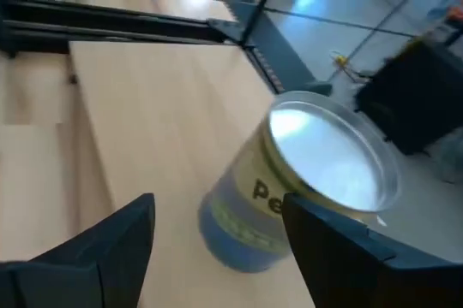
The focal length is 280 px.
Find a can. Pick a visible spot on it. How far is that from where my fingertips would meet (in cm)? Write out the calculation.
Where the fingertips would meet: at (223, 203), depth ~ 10.9 cm
Can: at (314, 154), depth ~ 12.5 cm
Ahead = object depth - fingertip depth = 12.5 - 10.9 = 1.6 cm
Right of the fingertips ~ 4.3 cm
Down from the fingertips ~ -1.9 cm
Straight-line distance = sqrt(ahead**2 + right**2 + down**2) = sqrt(1.6**2 + 4.3**2 + (-1.9)**2) = 5.0 cm
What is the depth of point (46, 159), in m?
0.235
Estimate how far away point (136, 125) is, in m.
0.228
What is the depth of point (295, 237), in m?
0.095
